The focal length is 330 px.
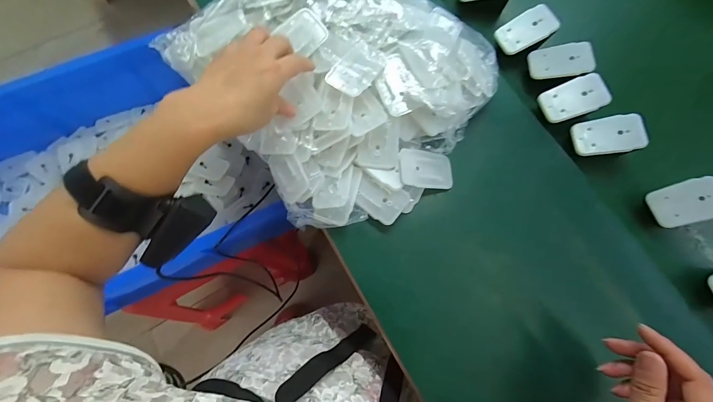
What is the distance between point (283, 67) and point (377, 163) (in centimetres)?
14.1

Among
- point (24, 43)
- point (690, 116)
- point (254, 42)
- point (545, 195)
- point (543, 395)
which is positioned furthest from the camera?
point (24, 43)

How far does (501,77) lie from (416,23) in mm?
153

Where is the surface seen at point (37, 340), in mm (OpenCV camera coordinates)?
(-179, 78, 185)

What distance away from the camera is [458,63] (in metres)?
0.368

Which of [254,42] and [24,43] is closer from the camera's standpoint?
[254,42]

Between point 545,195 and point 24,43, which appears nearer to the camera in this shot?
point 545,195

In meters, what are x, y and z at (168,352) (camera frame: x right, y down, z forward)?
(-0.553, 0.444, 0.973)

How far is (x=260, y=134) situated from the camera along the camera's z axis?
1.210 ft

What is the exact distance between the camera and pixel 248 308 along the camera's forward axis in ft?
3.381

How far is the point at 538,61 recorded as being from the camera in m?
0.408

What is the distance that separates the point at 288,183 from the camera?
1.227 ft

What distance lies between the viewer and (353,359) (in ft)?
1.318

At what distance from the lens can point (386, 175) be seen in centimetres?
37.2

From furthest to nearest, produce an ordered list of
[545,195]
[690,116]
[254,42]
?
[690,116] > [545,195] > [254,42]

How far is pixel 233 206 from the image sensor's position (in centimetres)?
54.8

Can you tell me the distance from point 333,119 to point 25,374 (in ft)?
0.967

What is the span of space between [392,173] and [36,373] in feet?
1.017

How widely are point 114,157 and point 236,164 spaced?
0.329m

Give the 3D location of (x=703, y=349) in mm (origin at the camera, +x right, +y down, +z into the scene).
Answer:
(354, 152, 338)

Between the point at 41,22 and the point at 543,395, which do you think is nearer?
the point at 543,395

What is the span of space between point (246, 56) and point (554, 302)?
1.298ft

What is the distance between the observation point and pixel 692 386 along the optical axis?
236 millimetres
